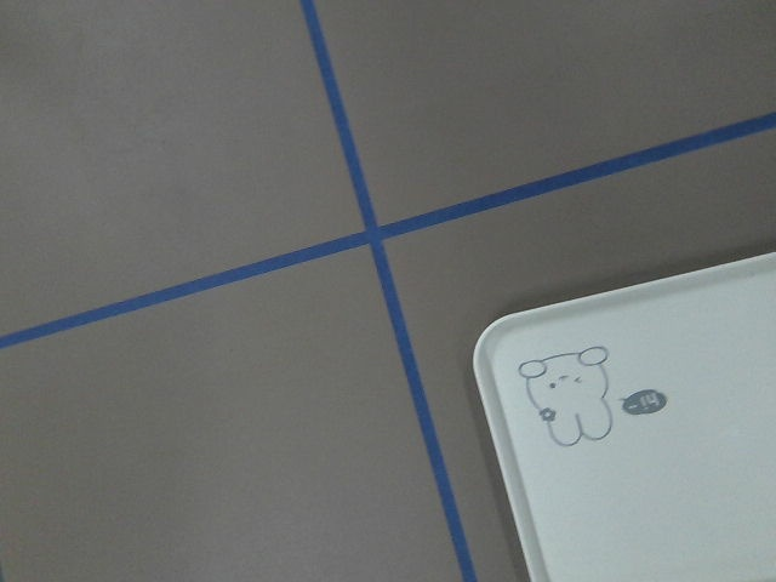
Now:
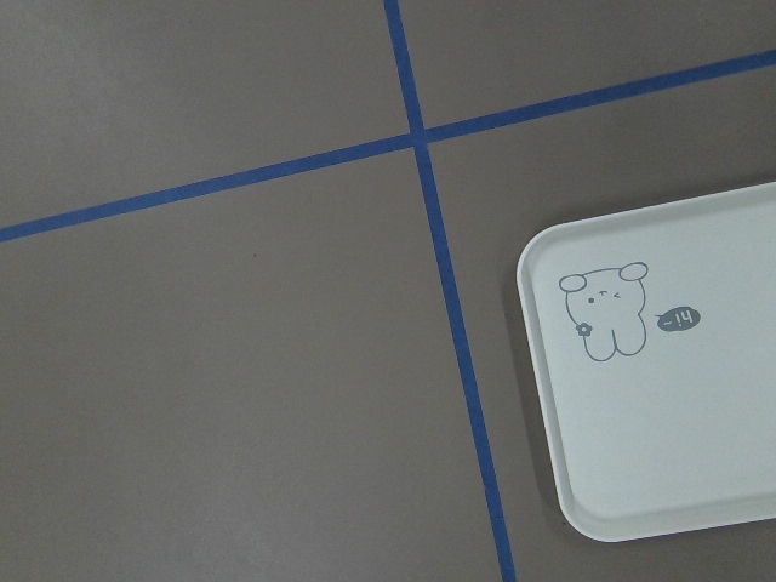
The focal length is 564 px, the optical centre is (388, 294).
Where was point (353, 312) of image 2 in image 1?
[323, 404]
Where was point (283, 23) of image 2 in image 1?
[243, 137]
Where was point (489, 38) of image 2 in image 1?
[434, 136]
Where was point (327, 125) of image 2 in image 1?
[289, 228]
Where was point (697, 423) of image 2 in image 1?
[672, 507]
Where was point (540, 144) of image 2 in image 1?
[490, 235]
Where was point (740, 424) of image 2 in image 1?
[717, 507]
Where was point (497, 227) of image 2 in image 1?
[455, 317]
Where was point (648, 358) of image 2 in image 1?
[614, 441]
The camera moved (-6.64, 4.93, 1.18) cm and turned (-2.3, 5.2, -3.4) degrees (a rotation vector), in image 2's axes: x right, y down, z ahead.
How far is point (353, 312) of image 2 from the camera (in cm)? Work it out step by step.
Same point in image 1: (323, 404)
Lens distortion: small
Corrected for the turn = (323, 404) rotated by (2.3, -5.2, 3.4) degrees = (265, 377)
Shift in x = 265 - 353 = -88 px
Pixels from centre = 265 - 388 = -123 px
Depth = (focal length · move right - pixels from centre · move ahead) / shift = (564 · (-6.64) - (-123) · 1.18) / (-88) = (-3744.96 - (-145.14)) / (-88) = -3599.82 / (-88) = 40.9 cm
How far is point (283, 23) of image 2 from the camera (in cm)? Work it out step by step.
Same point in image 1: (243, 137)
Lens distortion: small
Corrected for the turn = (243, 137) rotated by (2.3, -5.2, 3.4) degrees = (196, 97)
Shift in x = 196 - 283 = -87 px
Pixels from centre = 196 - 388 = -192 px
Depth = (focal length · move right - pixels from centre · move ahead) / shift = (564 · (-6.64) - (-192) · 1.18) / (-87) = (-3744.96 - (-226.56)) / (-87) = -3518.4 / (-87) = 40.4 cm
